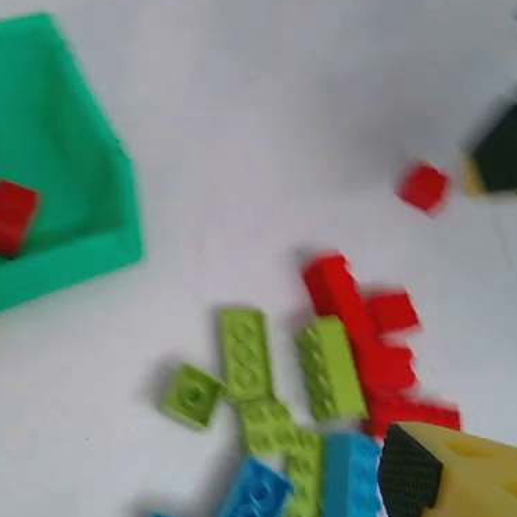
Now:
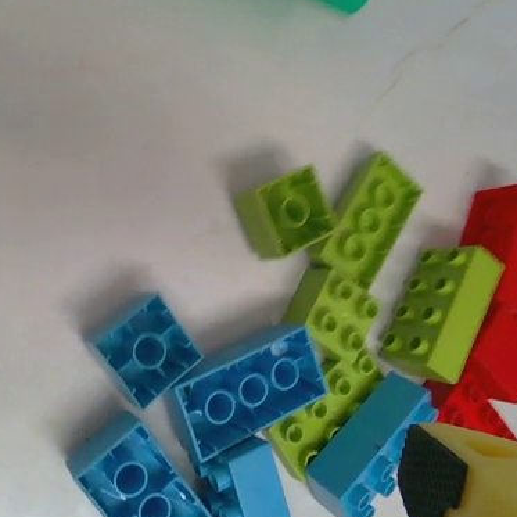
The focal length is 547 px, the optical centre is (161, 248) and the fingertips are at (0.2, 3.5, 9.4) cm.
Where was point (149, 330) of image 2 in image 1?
out of view
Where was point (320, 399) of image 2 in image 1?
[293, 487]
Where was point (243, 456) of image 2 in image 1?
out of view
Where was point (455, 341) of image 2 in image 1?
[346, 387]
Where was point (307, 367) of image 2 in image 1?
[270, 476]
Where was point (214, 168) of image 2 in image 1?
[137, 400]
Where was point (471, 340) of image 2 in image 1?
[356, 378]
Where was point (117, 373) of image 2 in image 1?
out of view
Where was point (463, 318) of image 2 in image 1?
[340, 369]
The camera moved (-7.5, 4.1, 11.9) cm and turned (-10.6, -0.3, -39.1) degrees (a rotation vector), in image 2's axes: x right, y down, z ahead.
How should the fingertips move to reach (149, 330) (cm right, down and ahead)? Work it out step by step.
In image 1: out of view, so can't triangulate
Estimated depth ≈ 20.8 cm
Right of the camera = (x - centre x) · depth / focal length = (149 - 161) · 20.8 / 547 = -0.5 cm
Down from the camera = (y - centre y) · depth / focal length = (330 - 248) · 20.8 / 547 = 3.1 cm
Offset = (right, down, depth) - fingertips = (-0.5, 3.1, 20.8) - (0.2, 3.5, 9.4) = (-0.7, -0.4, 11.4) cm
If I closed now, would that point be between the fingertips? no
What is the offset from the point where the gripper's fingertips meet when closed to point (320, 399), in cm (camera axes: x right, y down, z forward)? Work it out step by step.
In image 1: (293, 487)
Lens distortion: small
Corrected for the turn = (293, 487) rotated by (10.6, 0.3, 39.1) degrees = (150, 409)
Disparity in x = 150 - 320 = -170 px
Pixels from centre = 150 - 161 = -11 px
Depth = (focal length · move right - pixels from centre · move ahead) / disparity = (547 · (-7.5) - (-11) · 11.9) / (-170) = (-4102.5 - (-130.9)) / (-170) = -3971.6 / (-170) = 23.4 cm
Right of the camera = (x - centre x) · depth / focal length = (320 - 161) · 23.4 / 547 = 6.8 cm
Down from the camera = (y - centre y) · depth / focal length = (399 - 248) · 23.4 / 547 = 6.5 cm
Offset = (right, down, depth) - fingertips = (6.8, 6.5, 23.4) - (0.2, 3.5, 9.4) = (6.6, 3.0, 14.0) cm
If I closed now, would that point be between the fingertips? no
